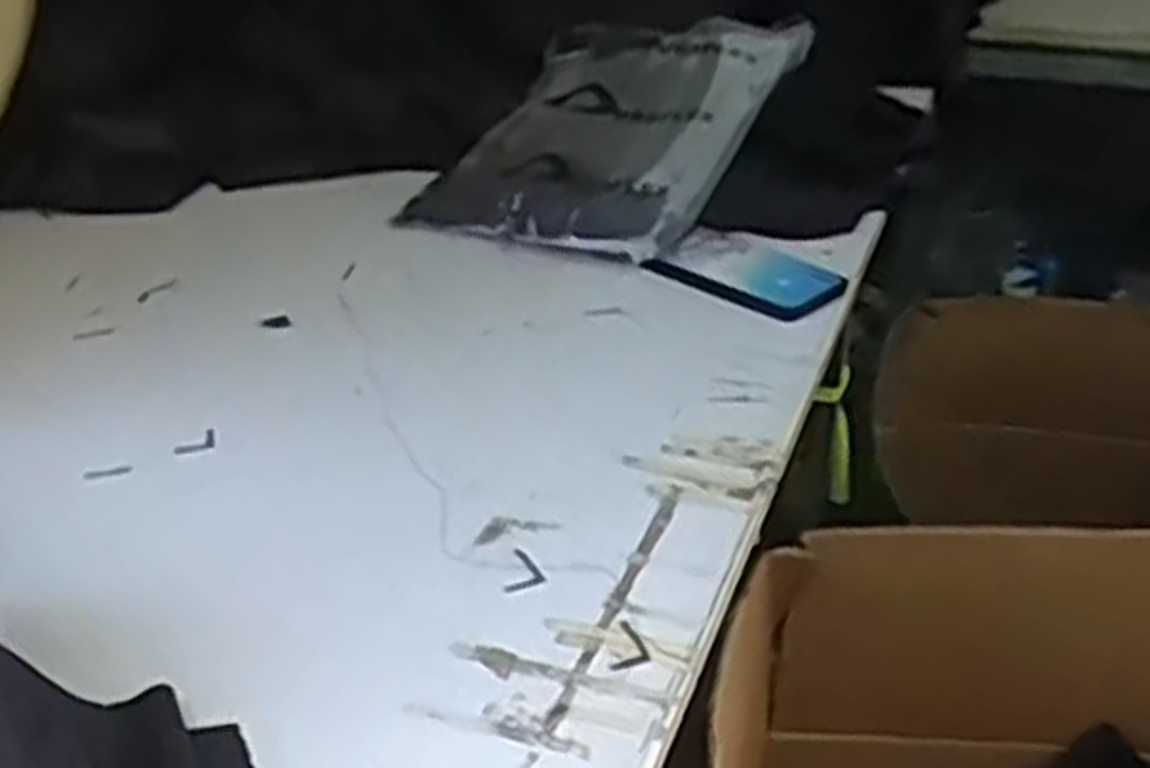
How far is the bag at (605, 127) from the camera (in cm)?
112.3
